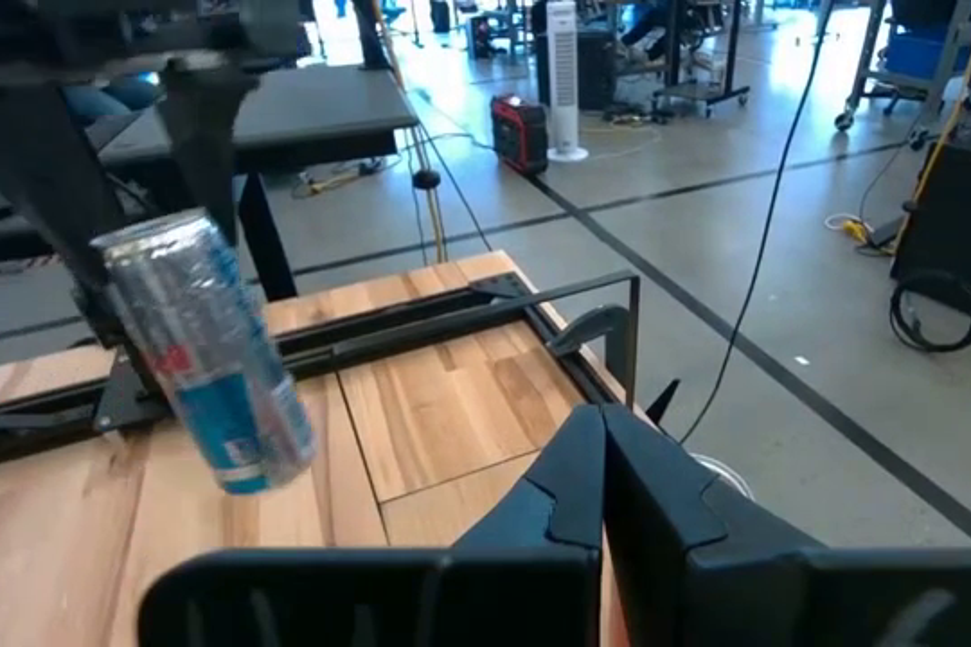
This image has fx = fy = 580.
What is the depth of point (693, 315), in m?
2.225
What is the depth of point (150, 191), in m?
0.852
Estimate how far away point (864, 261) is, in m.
2.504
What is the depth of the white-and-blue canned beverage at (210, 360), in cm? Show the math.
True span ≈ 13.6 cm
Opposite edges: (147, 221), (269, 487)
Span in pixels = √((269 - 147)² + (487 - 221)²) = 293 px
Distance from the camera = focal length · true span / span in pixels = 580 · 13.6 / 293 = 26.9 cm
